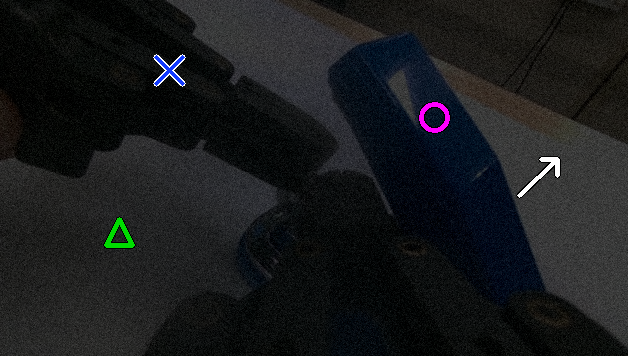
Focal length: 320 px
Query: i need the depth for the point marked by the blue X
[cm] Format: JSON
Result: {"result_cm": 8.5}
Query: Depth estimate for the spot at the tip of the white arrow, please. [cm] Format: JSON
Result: {"result_cm": 22.2}
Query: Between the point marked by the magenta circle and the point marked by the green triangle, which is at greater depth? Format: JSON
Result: {"result": "point marked by the green triangle"}
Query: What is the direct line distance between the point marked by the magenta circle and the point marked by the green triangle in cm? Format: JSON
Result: {"result_cm": 14.0}
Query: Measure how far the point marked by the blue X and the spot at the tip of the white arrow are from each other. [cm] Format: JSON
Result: {"result_cm": 24.9}
